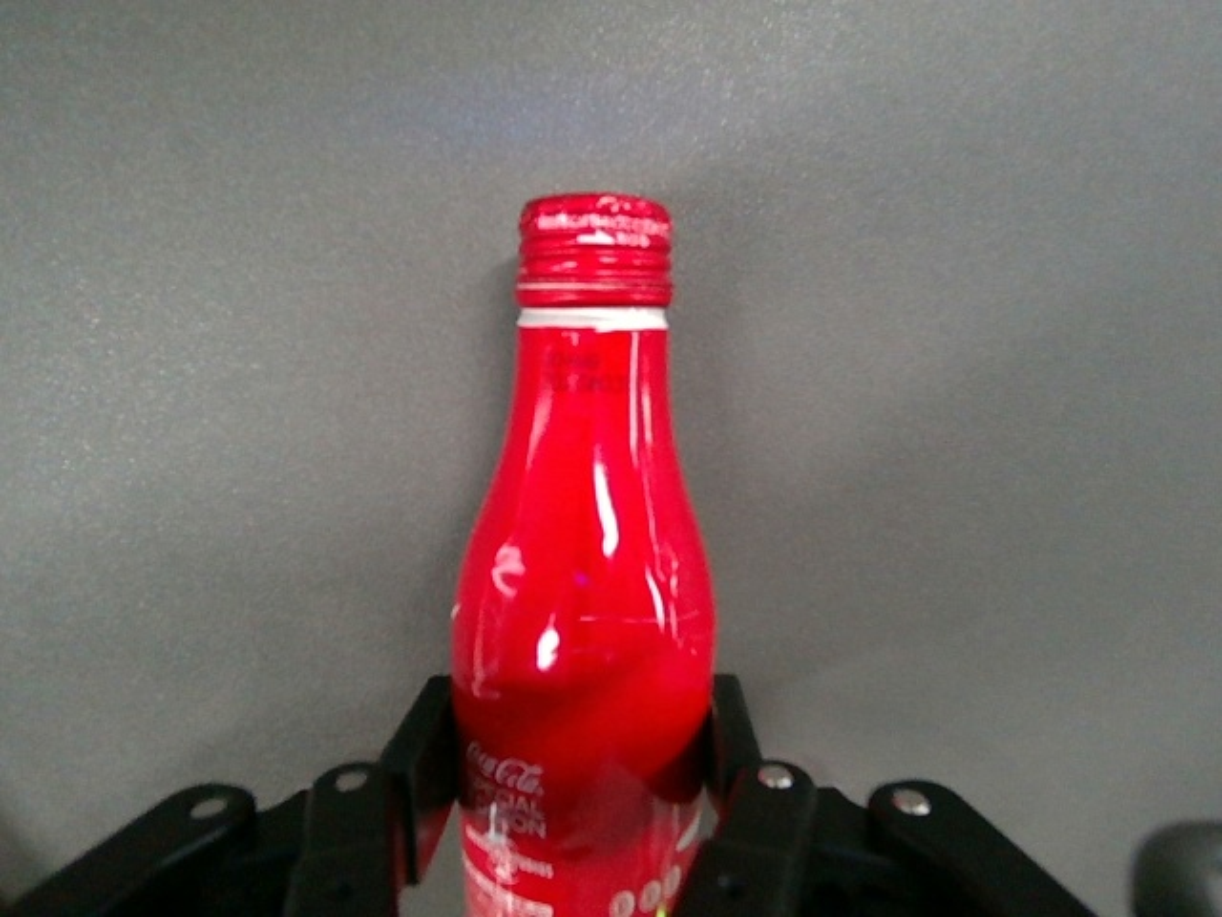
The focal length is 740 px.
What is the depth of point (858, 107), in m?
0.158
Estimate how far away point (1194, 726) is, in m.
0.195
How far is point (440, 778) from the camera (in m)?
0.129
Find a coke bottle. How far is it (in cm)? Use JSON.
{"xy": [583, 612], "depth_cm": 11.5}
